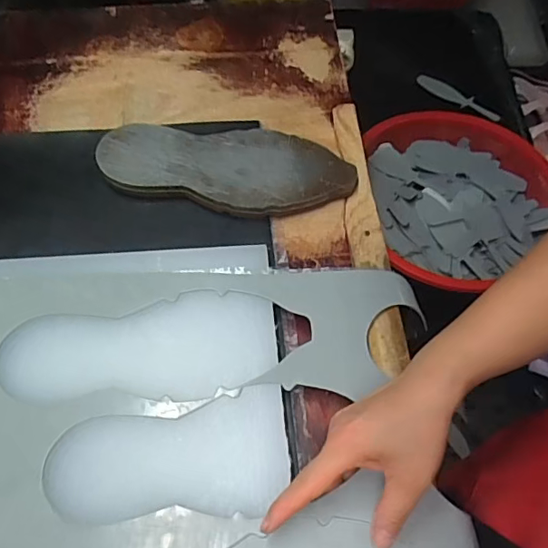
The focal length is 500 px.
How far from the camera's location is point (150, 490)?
37.6 centimetres

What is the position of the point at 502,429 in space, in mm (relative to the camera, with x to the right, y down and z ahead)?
(250, 174, 578)

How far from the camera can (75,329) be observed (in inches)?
17.07

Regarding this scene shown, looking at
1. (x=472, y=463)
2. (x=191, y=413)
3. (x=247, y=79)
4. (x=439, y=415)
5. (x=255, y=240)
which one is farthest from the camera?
(x=247, y=79)

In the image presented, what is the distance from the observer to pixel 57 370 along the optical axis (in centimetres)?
41.4

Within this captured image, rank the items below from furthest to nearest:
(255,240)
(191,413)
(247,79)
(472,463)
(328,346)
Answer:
1. (247,79)
2. (472,463)
3. (255,240)
4. (328,346)
5. (191,413)

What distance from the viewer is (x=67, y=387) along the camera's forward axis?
1.335ft

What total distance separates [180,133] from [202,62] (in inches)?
6.15

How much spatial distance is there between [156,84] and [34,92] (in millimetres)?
151

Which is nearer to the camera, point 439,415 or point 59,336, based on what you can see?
point 439,415

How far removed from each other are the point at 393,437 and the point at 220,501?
5.58 inches

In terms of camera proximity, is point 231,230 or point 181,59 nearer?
point 231,230

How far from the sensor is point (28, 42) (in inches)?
26.16

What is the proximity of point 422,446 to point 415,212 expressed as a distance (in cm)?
64.3

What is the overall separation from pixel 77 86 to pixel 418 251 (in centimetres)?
61.1

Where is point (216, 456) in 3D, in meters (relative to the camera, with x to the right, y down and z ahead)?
(-0.047, 0.145, 0.393)

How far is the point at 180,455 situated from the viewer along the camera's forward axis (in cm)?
39.0

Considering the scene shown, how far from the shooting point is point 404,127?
1.037 meters

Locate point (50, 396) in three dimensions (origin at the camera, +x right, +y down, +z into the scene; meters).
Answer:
(-0.187, 0.101, 0.403)

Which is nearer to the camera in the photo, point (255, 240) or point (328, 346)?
point (328, 346)

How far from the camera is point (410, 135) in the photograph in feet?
3.394

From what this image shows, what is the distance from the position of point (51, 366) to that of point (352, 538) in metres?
0.275

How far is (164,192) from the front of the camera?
526mm
